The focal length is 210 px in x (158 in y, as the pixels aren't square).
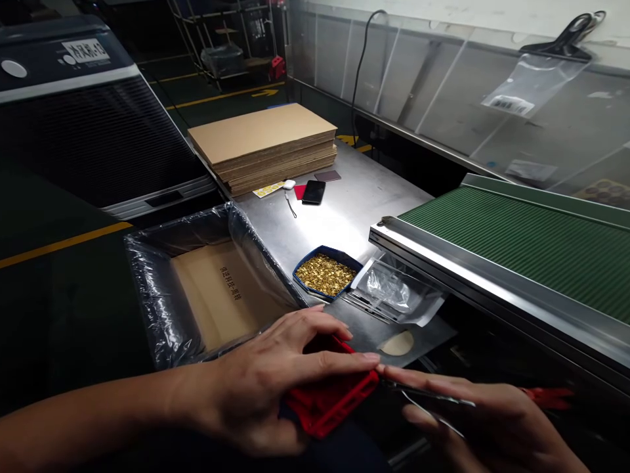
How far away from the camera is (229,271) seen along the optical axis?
75.7cm

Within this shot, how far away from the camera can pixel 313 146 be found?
812mm

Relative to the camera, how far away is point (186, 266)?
0.766 m

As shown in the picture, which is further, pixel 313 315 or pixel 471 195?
pixel 471 195

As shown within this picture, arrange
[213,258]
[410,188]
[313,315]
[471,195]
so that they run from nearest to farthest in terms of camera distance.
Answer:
[313,315] < [471,195] < [213,258] < [410,188]

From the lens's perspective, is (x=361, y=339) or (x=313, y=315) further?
(x=361, y=339)

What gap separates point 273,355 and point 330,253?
1.530ft

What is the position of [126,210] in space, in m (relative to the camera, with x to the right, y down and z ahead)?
(-1.025, -0.185, 1.041)

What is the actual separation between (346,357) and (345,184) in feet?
2.682

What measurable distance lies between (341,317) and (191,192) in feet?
3.799

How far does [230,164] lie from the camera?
0.693 m

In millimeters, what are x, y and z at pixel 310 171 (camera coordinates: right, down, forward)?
(-20, -374, 906)

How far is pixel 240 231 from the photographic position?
65.2 centimetres

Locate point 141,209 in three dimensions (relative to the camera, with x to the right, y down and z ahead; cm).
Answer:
(-97.3, -20.3, 107.9)

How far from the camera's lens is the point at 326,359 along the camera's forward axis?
16.3cm

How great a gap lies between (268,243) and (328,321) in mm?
552

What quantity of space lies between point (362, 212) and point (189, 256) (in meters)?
0.724

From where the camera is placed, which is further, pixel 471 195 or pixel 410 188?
pixel 410 188

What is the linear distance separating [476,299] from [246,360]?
1.454ft

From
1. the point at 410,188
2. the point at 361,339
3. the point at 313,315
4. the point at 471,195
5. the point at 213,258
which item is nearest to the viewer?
the point at 313,315

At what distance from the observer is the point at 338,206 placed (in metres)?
0.818

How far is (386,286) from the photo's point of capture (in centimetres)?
60.8

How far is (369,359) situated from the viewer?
0.173m
